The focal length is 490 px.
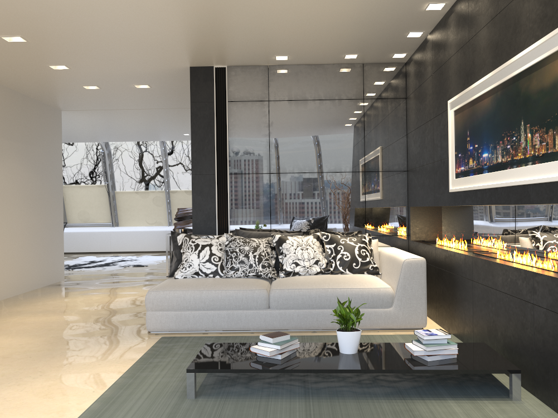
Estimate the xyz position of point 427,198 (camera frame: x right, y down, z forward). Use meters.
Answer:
(1.54, -0.11, 5.13)

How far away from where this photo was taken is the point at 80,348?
4186 millimetres

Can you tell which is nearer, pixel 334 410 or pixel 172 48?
pixel 334 410

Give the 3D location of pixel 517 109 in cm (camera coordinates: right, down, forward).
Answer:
(149, -63, 310)

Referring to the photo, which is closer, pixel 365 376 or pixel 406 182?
pixel 365 376

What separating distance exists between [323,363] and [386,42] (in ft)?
11.8

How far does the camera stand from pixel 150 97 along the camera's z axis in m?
7.55

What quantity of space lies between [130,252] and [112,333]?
380 inches

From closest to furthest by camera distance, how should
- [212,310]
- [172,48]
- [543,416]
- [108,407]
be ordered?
[543,416]
[108,407]
[212,310]
[172,48]

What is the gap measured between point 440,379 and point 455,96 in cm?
231

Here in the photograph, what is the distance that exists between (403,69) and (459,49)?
1846 mm

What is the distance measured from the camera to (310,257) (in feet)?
17.0

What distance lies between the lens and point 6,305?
20.3 feet

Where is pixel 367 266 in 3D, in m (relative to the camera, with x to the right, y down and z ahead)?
(0.94, 0.61, 5.26)

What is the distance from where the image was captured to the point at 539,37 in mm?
2826

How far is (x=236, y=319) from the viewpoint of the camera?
4578 mm

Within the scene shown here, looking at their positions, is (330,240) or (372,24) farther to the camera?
(330,240)

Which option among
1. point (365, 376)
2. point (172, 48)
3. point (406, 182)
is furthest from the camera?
point (406, 182)

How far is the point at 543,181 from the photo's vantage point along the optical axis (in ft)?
9.05

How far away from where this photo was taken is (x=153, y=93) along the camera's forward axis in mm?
7343

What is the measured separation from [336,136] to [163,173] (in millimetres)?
8406

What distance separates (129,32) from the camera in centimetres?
482

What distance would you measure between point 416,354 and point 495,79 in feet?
6.34
